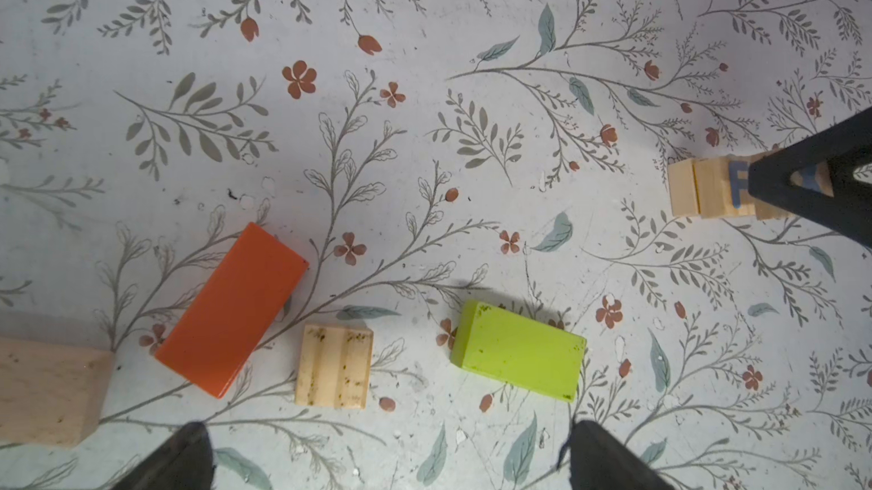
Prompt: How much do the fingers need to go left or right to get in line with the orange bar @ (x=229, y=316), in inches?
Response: 2.6 in left.

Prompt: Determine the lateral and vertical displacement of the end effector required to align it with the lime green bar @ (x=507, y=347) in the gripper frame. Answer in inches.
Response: 2.1 in right / 1.5 in down.

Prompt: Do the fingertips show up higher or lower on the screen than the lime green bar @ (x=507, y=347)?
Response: Lower.

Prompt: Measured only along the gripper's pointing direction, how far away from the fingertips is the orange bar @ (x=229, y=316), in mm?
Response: About 60 mm.

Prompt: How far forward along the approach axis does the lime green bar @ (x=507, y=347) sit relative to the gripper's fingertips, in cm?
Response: About 7.3 cm.

